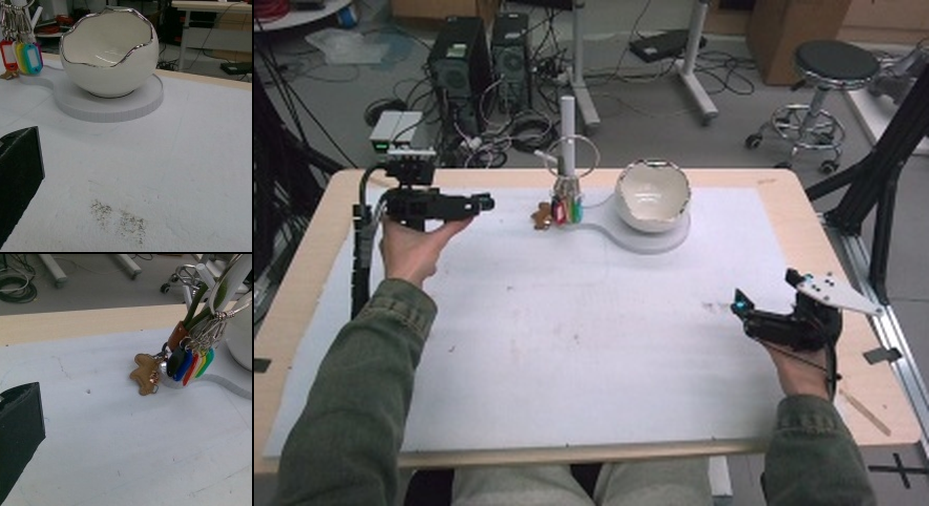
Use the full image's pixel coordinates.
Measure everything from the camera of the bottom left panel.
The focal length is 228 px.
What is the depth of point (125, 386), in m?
0.298
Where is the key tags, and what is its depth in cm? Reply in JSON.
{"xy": [188, 361], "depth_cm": 26.0}
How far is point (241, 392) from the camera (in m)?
0.334
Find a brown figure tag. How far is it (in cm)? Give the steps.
Location: (145, 375)
Opposite edges: (142, 395), (145, 354)
Span in pixels = sqrt((145 - 142)^2 + (395 - 354)^2) = 41 px
True span ≈ 5.6 cm
Distance from the camera = focal length * true span / span in pixels = 228 * 5.6 / 41 = 31.1 cm
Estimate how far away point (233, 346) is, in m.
0.336
